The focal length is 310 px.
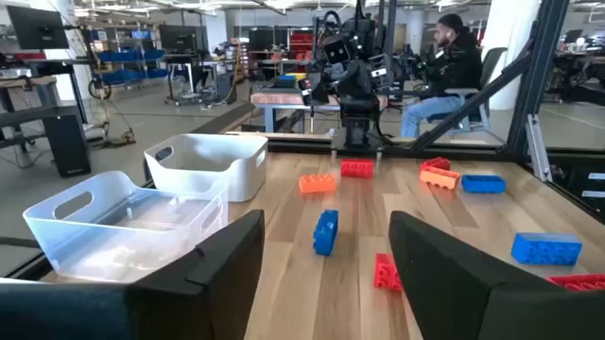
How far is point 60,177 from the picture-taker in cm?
267.8

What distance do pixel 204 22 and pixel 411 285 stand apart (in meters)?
4.953

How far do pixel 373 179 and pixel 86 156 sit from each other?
3034 millimetres

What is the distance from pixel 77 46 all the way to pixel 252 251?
15.479ft

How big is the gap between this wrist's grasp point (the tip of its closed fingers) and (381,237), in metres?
0.327

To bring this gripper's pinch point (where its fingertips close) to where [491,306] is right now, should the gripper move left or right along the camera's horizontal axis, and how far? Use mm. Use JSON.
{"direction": "right", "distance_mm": 27}

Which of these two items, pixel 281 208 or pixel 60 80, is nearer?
pixel 281 208

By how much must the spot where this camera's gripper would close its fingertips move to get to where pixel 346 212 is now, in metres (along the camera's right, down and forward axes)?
(0.056, 0.043, 0.373)

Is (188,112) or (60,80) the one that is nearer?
(60,80)

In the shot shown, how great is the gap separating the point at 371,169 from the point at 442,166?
153 mm

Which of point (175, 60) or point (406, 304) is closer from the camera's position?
point (406, 304)

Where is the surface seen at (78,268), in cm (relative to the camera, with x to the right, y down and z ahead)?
(-24.8, 10.6, 33.4)

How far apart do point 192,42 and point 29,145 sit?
2.315 metres

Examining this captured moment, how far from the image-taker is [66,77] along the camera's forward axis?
3.575 metres

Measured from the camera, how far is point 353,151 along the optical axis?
70.6 cm

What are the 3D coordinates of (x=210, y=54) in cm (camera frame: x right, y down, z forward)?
(-135.9, -170.8, 439.9)

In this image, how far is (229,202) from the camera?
1.672 ft

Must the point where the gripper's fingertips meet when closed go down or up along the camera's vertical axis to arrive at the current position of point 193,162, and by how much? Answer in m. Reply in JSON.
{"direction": "up", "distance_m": 0.039}

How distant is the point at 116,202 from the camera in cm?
43.2

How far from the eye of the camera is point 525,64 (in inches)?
24.33

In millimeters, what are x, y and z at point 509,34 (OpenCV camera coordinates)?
(2404, -1626, 3561)

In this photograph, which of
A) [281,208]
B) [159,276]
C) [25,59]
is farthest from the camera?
[25,59]

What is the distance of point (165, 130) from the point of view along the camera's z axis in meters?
4.000

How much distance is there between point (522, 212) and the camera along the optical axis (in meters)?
0.476

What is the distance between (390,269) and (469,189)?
31.1 centimetres

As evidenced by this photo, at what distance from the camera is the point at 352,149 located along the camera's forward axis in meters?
0.708

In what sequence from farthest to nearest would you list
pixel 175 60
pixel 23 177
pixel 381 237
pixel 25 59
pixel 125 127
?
pixel 175 60
pixel 125 127
pixel 25 59
pixel 23 177
pixel 381 237
